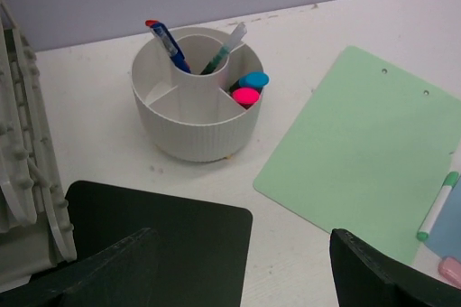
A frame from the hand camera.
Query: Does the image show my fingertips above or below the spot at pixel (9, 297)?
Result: In the image, the fingertips are above the spot at pixel (9, 297).
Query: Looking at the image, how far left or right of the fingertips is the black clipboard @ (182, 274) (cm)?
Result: Best guess: 7.4 cm to the left.
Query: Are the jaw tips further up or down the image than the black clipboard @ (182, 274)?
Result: The jaw tips are further up in the image.
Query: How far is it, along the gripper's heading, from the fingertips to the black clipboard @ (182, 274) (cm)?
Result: 9.4 cm ahead.
